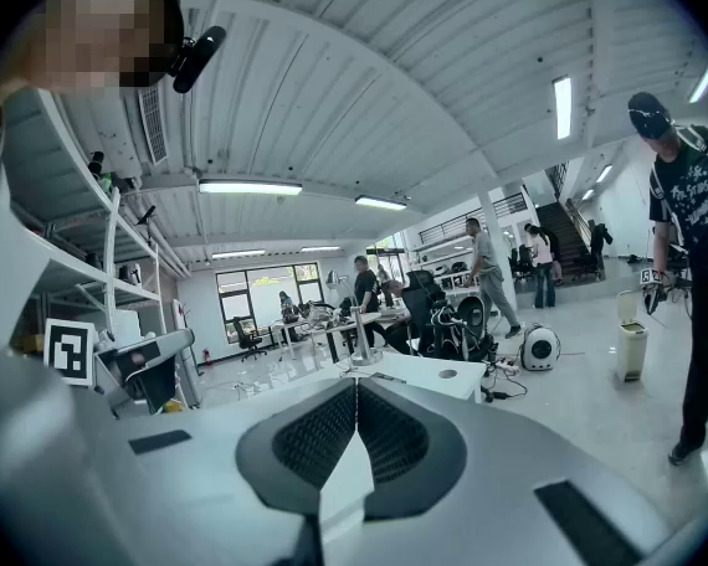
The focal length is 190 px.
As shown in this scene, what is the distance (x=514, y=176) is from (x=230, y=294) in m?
7.386

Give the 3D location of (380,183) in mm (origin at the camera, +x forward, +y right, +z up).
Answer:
(3180, 483, 1833)

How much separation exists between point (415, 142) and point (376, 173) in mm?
812

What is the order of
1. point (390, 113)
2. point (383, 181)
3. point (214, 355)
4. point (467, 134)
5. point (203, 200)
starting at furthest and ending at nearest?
point (214, 355), point (383, 181), point (203, 200), point (467, 134), point (390, 113)

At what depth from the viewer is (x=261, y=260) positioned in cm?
488.1

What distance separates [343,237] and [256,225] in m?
2.273

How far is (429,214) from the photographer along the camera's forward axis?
444.1cm

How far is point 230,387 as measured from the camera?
8.197 feet

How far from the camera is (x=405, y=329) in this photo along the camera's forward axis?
2079 millimetres

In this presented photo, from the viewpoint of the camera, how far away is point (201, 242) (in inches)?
126.43

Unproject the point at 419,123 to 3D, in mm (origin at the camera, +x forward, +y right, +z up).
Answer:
(1865, 807, 2005)

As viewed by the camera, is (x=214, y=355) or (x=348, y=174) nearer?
(x=348, y=174)

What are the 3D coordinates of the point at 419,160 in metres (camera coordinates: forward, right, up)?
(2.647, 1.052, 1.995)

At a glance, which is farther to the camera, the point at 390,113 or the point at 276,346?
the point at 276,346

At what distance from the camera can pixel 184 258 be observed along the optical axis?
12.280 ft

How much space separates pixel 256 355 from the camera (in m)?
4.427

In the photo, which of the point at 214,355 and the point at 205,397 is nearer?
the point at 205,397

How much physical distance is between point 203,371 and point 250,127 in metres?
4.797

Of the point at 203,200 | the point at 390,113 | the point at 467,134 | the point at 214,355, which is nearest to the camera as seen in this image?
the point at 390,113

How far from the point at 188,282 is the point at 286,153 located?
177.13 inches

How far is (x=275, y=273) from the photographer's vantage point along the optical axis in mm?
4959

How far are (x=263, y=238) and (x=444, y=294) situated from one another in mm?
3877

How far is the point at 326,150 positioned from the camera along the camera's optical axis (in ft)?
6.964
